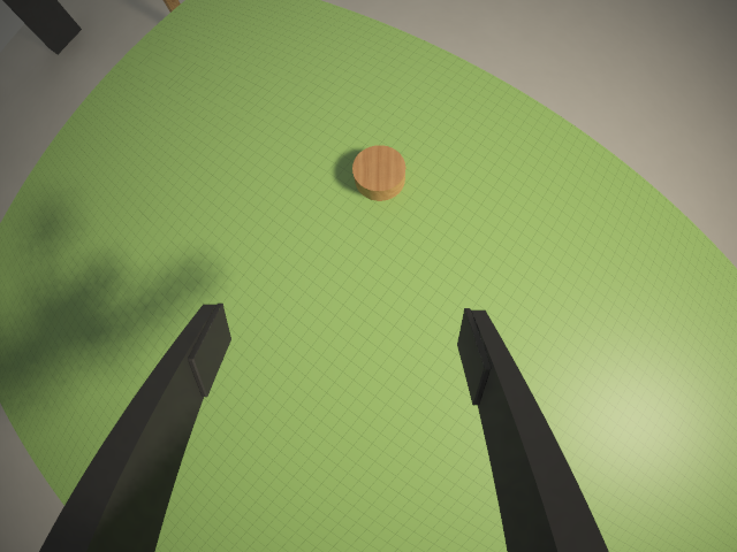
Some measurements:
Now find how far the cylinder at pixel (379, 173) is from the spot at (260, 369).

about 198 mm

Tell me how far into the scene the spot at (441, 510) sits, measured from the camera.

about 273 mm

Estimate the distance from the camera to the cylinder at pixel (379, 173).

about 318 mm

Is the spot at (232, 381) nearer the camera than the spot at (339, 100) is? (yes/no)

yes

